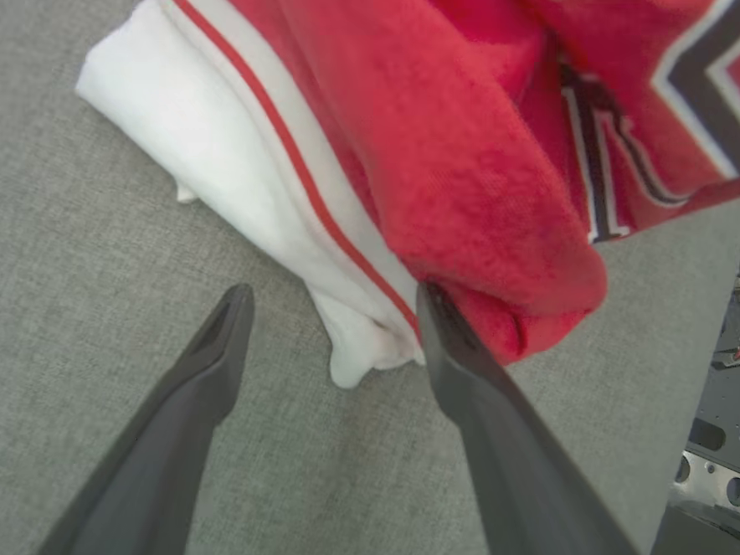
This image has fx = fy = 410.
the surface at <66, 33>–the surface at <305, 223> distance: 0.110 m
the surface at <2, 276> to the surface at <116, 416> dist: 0.057 m
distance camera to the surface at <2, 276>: 0.112 m
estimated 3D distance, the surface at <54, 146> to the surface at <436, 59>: 0.125 m
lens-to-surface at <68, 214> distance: 0.119 m
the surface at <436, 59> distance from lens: 0.070 m
